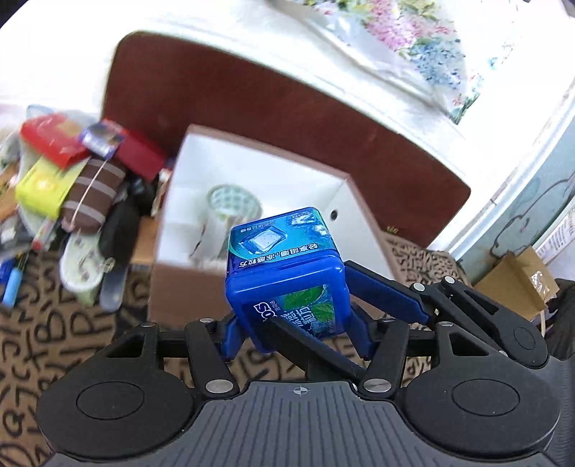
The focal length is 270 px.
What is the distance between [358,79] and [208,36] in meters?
0.252

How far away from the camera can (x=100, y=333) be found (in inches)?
8.51

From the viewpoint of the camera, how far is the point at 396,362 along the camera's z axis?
0.069 m

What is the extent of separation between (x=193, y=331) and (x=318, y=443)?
6.2 cm

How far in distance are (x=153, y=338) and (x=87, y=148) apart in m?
0.316

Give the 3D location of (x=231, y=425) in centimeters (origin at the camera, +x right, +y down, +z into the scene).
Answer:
(-1.4, 3.9, 4.7)

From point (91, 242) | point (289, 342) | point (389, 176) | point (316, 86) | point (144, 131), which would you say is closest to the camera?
point (289, 342)

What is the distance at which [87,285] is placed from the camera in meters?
0.216

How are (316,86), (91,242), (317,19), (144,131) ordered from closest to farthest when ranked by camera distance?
(91,242), (317,19), (144,131), (316,86)

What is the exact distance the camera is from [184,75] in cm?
30.0

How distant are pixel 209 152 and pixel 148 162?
110mm

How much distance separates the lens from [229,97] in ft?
1.127

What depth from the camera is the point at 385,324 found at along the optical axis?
0.094 metres

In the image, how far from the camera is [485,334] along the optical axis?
10.8 centimetres

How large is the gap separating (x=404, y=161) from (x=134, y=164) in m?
0.488

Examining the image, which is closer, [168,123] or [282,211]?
[168,123]

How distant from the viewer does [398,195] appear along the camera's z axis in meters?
0.576

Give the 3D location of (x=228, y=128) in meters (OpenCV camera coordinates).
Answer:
(-0.107, -0.179, 0.379)

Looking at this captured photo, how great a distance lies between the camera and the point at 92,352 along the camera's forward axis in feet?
0.651

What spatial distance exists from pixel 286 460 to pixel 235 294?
0.069 meters

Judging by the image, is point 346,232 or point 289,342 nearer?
point 289,342

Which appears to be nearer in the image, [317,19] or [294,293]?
[294,293]

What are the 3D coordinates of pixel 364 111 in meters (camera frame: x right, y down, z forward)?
(0.114, -0.228, 0.413)
